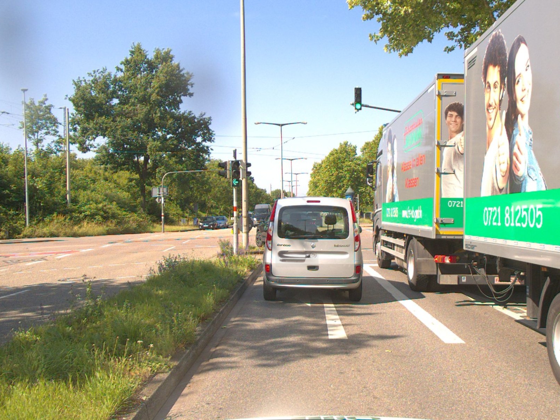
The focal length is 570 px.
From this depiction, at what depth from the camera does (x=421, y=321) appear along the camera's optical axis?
7.87m

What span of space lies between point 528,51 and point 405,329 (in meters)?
3.70

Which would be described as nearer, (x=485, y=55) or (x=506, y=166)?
(x=506, y=166)

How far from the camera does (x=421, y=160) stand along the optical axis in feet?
30.6

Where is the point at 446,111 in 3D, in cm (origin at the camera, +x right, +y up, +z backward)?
(275, 154, -922)

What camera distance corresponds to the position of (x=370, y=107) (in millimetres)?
21747

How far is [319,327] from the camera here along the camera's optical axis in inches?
298

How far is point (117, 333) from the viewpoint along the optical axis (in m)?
5.56

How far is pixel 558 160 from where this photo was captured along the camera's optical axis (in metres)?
4.94

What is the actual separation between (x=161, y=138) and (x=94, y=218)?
21788 millimetres

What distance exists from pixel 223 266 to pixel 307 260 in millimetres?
3988

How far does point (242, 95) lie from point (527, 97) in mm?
16533

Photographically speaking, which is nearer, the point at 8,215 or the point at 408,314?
the point at 408,314

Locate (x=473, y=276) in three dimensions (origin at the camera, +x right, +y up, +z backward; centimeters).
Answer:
(318, -104, -916)

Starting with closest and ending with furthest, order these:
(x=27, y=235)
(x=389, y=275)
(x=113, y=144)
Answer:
(x=389, y=275) → (x=27, y=235) → (x=113, y=144)

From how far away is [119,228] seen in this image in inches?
1904

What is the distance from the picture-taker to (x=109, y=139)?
64.8 m

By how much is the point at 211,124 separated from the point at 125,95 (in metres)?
10.9

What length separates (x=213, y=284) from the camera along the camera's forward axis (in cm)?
1017

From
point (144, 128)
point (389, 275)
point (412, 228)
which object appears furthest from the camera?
point (144, 128)

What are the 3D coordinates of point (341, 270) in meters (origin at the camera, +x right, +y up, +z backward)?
(1.01, -0.94, -9.22)

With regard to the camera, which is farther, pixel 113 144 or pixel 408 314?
pixel 113 144

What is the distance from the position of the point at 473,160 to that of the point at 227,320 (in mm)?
4054
